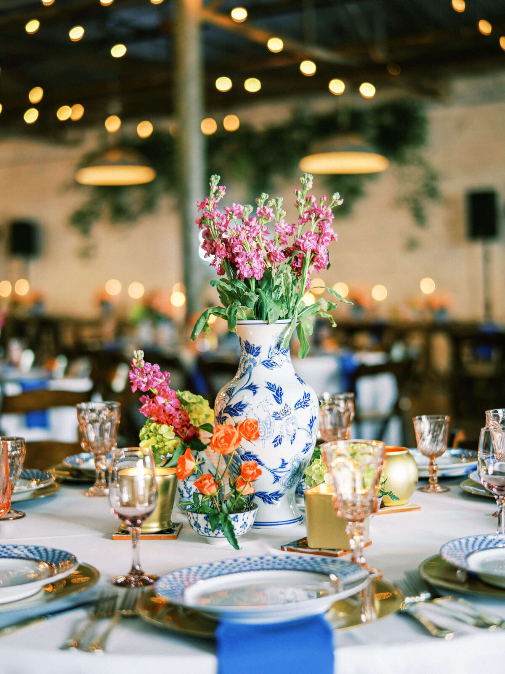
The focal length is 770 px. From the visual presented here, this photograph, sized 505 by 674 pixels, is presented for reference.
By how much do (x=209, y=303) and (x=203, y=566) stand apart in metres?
6.79

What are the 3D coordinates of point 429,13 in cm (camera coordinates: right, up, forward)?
(191, 349, 827)

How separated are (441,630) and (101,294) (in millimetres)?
8668

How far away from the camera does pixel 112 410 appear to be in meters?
1.71

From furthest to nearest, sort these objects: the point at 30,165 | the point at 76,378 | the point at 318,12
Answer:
the point at 30,165, the point at 318,12, the point at 76,378

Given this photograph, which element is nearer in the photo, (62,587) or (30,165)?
(62,587)

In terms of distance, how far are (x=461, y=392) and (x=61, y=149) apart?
749 cm

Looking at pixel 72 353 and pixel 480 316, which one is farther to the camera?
pixel 480 316

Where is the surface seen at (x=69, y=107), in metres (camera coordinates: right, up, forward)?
(-0.97, 1.22, 4.08)

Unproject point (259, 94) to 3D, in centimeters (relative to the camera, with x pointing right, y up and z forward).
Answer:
(9, 295, 936)

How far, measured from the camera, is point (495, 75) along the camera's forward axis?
27.8ft

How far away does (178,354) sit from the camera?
4.99 m

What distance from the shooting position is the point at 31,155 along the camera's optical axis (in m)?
11.7

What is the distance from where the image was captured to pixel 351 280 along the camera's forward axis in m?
9.28

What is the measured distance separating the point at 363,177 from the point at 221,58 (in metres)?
2.34

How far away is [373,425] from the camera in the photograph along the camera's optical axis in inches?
187

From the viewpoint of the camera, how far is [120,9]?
7398 millimetres

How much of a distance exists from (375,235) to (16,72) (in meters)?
5.38

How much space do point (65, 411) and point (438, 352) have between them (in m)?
5.76

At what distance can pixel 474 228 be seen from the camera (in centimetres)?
827

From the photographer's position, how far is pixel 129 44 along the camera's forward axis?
29.4 feet

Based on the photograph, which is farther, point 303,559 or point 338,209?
point 338,209

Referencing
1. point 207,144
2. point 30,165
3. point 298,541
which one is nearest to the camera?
point 298,541
